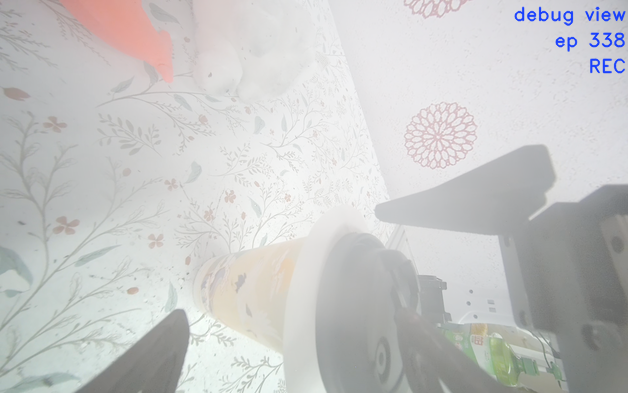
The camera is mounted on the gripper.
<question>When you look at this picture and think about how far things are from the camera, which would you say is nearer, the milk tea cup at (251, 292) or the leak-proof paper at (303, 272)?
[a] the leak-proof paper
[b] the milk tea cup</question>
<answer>[a]</answer>
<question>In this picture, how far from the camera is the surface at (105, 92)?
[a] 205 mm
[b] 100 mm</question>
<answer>[a]</answer>
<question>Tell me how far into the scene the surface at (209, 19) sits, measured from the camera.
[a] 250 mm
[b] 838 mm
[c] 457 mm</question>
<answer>[a]</answer>
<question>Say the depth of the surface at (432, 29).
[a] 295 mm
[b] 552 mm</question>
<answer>[b]</answer>
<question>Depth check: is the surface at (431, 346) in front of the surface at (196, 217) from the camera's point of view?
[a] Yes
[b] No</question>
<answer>[a]</answer>
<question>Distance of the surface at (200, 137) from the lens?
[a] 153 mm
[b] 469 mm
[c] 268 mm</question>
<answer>[c]</answer>
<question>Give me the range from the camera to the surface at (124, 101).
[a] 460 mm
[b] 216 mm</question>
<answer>[b]</answer>
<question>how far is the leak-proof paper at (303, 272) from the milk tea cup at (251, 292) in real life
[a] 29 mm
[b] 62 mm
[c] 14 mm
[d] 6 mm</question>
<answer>[b]</answer>
